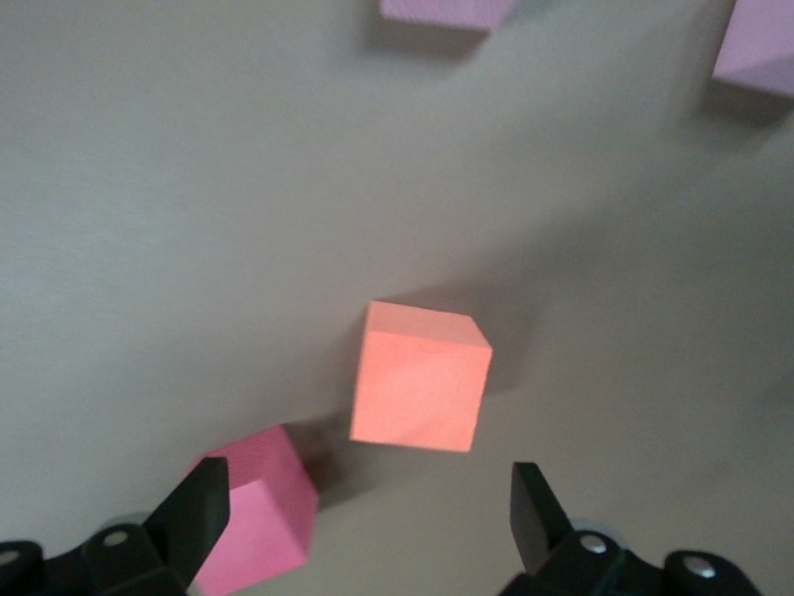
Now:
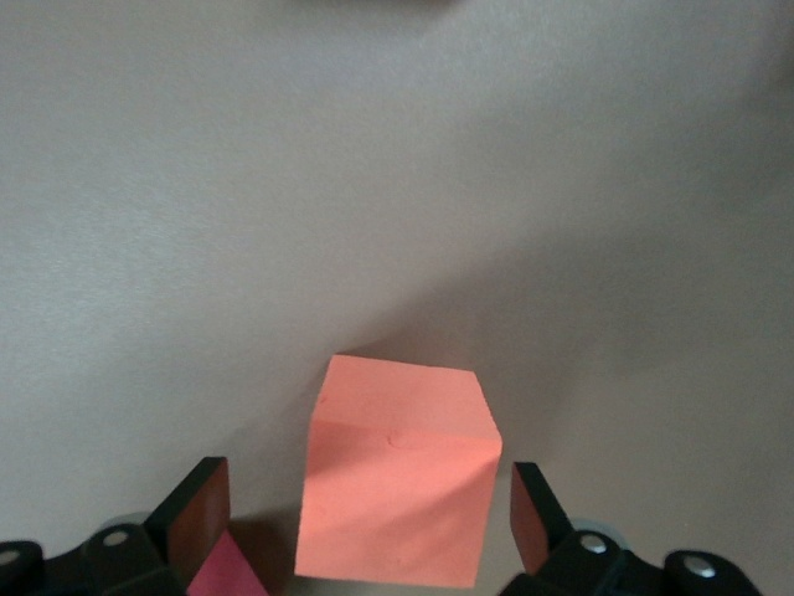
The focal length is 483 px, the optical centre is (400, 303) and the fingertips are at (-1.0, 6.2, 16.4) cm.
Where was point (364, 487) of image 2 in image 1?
[402, 377]
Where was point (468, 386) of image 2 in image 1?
[467, 322]
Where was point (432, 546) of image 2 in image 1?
[444, 420]
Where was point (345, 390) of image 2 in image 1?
[385, 319]
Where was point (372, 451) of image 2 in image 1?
[408, 353]
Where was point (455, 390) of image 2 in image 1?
[459, 324]
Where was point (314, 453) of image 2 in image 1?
[369, 354]
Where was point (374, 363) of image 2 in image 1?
[401, 307]
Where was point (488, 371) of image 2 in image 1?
[480, 315]
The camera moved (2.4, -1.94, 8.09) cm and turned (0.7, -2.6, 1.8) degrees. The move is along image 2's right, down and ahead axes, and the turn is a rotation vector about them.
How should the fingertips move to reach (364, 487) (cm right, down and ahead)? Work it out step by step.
Same point in image 1: (402, 377)
Lens distortion: small
Without the rotation = (402, 377) rotated by (-0.7, 2.6, -1.8) degrees = (426, 383)
Shift in y = 383 - 487 = -104 px
Pixels from centre = 383 - 303 = 80 px
Depth = (focal length * move down - pixels from centre * move ahead) / shift = (483 * (-1.94) - 80 * 8.09) / (-104) = (-937.02 - 647.2) / (-104) = -1584.22 / (-104) = 15.2 cm
Right of the camera = (x - centre x) * depth / focal length = (364 - 400) * 15.2 / 483 = -1.1 cm
Down from the camera = (y - centre y) * depth / focal length = (487 - 303) * 15.2 / 483 = 5.8 cm
From the fingertips = (right, down, depth) - fingertips = (-1.1, 5.8, 15.2) - (-1.0, 6.2, 16.4) = (-0.1, -0.4, -1.2) cm
Between the fingers? yes
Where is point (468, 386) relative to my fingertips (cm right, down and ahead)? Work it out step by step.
Same point in image 1: (467, 322)
Lens distortion: small
Without the rotation = (467, 322) rotated by (-0.7, 2.6, -1.8) degrees = (490, 326)
Shift in y = 326 - 386 = -60 px
Pixels from centre = 326 - 303 = 23 px
Depth = (focal length * move down - pixels from centre * move ahead) / shift = (483 * (-1.94) - 23 * 8.09) / (-60) = (-937.02 - 186.07) / (-60) = -1123.09 / (-60) = 18.7 cm
Right of the camera = (x - centre x) * depth / focal length = (468 - 400) * 18.7 / 483 = 2.6 cm
Down from the camera = (y - centre y) * depth / focal length = (386 - 303) * 18.7 / 483 = 3.2 cm
From the fingertips = (right, down, depth) - fingertips = (2.6, 3.2, 18.7) - (-1.0, 6.2, 16.4) = (3.6, -3.0, 2.3) cm
Between the fingers? no
